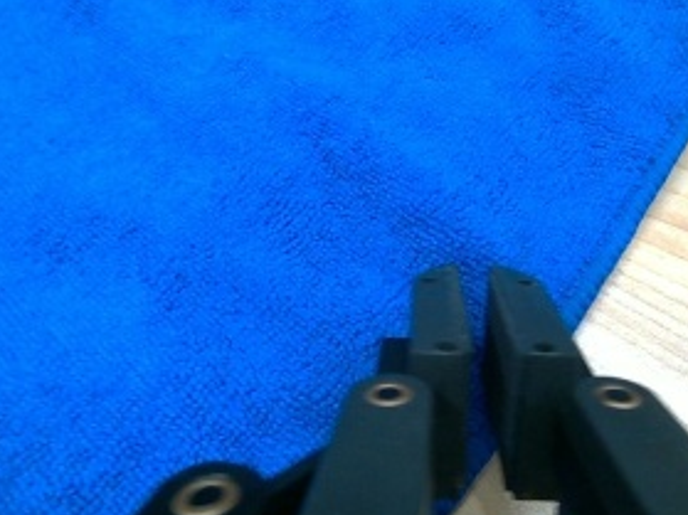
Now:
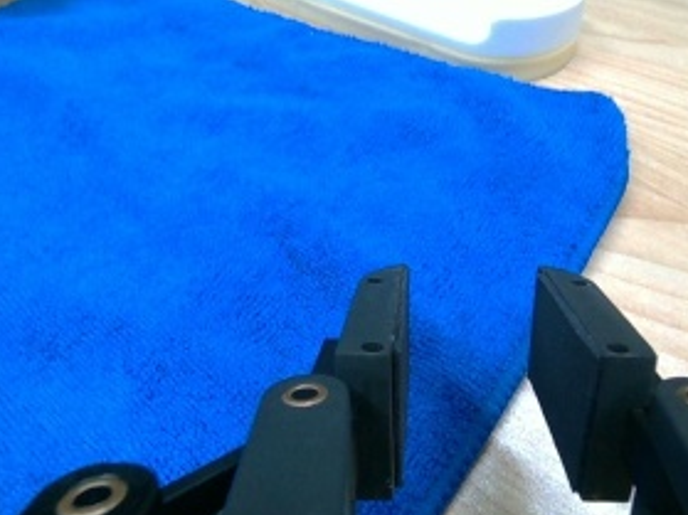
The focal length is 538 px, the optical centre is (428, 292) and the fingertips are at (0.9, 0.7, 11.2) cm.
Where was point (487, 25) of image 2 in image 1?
out of view
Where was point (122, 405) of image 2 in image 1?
[138, 315]
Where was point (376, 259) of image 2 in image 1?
[423, 166]
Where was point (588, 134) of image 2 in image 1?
[671, 33]
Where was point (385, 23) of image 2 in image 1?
out of view
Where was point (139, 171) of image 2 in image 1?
[154, 56]
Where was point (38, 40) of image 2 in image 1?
out of view
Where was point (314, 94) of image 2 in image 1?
out of view
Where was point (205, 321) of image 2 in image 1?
[230, 228]
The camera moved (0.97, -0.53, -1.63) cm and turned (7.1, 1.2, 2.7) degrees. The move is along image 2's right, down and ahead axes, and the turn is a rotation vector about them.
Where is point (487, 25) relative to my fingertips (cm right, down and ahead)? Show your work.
Same point in image 1: out of view, so can't triangulate
Depth by eye ≈ 20.0 cm
Right of the camera = (x - centre x) · depth / focal length = (487 - 428) · 20.0 / 538 = 2.2 cm
Down from the camera = (y - centre y) · depth / focal length = (25 - 292) · 20.0 / 538 = -9.9 cm
From the fingertips = (right, down, depth) - fingertips = (2.2, -9.9, 20.0) - (0.9, 0.7, 11.2) = (1.3, -10.6, 8.8) cm
Is that point where the fingertips would close? no
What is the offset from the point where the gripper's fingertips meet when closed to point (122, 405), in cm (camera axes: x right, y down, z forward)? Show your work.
Same point in image 1: (138, 315)
Lens distortion: small
Corrected for the turn = (138, 315) rotated by (-7.1, -1.2, -2.7) degrees = (122, 398)
Parallax in y = 398 - 405 = -7 px, too small to triangulate
Depth by eye ≈ 13.2 cm
Right of the camera = (x - centre x) · depth / focal length = (122 - 428) · 13.2 / 538 = -7.5 cm
Down from the camera = (y - centre y) · depth / focal length = (405 - 292) · 13.2 / 538 = 2.8 cm
From the fingertips = (right, down, depth) - fingertips = (-7.5, 2.8, 13.2) - (0.9, 0.7, 11.2) = (-8.4, 2.1, 2.0) cm
Is that point where the fingertips would close? no
